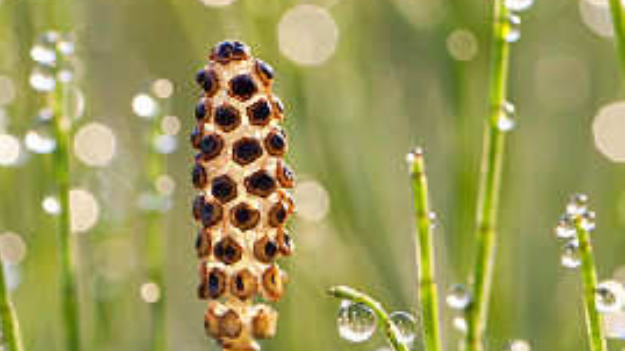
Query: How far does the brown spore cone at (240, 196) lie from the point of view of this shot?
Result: ~189 millimeters.
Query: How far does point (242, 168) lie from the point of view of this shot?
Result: ~188 millimeters.
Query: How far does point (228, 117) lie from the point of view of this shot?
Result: ~188 millimeters.
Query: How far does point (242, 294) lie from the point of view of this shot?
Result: ~192 millimeters.
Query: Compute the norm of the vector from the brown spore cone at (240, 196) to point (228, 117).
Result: ~5 millimeters.
